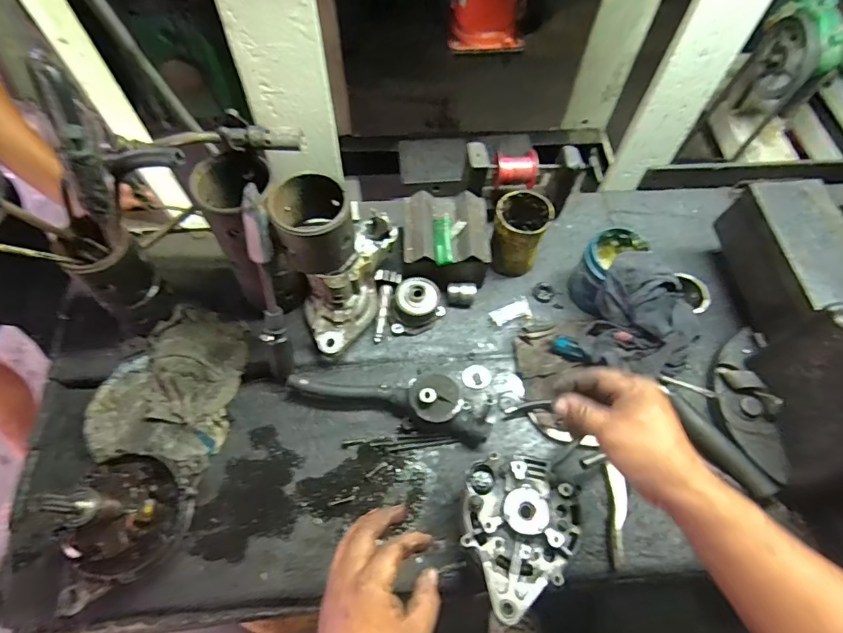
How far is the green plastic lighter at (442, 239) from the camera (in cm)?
67.6
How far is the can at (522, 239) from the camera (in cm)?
72.3
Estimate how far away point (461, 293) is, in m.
0.708
